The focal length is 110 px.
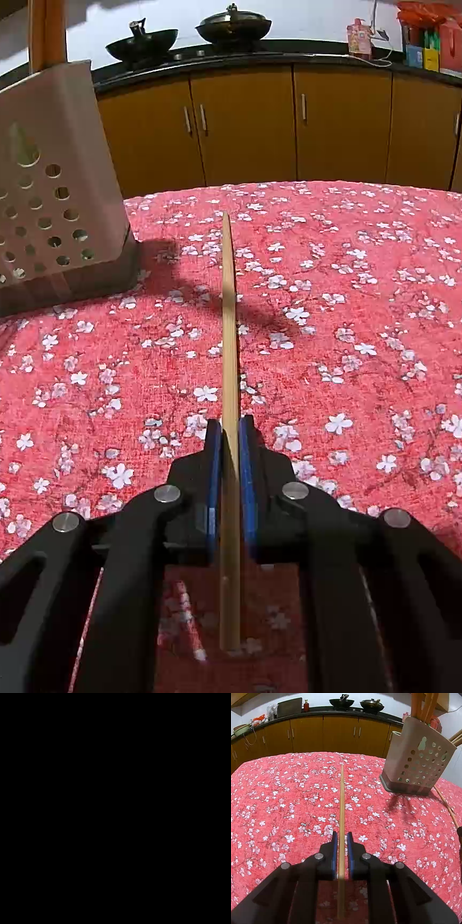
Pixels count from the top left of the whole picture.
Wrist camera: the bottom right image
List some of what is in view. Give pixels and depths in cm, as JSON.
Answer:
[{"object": "counter", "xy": [271, 799], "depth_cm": 15.4}, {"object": "utensil holder", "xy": [418, 763], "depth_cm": 14.5}]

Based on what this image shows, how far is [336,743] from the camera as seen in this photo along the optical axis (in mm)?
1098

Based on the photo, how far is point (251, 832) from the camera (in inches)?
4.38

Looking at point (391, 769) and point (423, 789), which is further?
point (423, 789)

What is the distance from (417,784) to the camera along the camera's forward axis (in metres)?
0.183

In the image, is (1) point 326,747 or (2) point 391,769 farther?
(1) point 326,747

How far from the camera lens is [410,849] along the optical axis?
0.124m

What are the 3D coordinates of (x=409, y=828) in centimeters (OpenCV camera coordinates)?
(9.6, 3.0, 14.6)

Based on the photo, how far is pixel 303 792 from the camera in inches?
6.70

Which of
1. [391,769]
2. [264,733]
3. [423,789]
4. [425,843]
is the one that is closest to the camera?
[425,843]

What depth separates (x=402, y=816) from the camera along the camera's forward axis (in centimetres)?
16.0

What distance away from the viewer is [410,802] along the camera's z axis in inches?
7.27

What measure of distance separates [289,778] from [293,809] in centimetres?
8.8

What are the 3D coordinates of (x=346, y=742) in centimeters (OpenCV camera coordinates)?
(1.2, -75.6, 109.8)

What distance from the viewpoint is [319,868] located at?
64 millimetres

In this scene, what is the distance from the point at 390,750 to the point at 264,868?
0.859 ft

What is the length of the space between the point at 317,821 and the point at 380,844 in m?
0.087

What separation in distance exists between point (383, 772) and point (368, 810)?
0.337ft
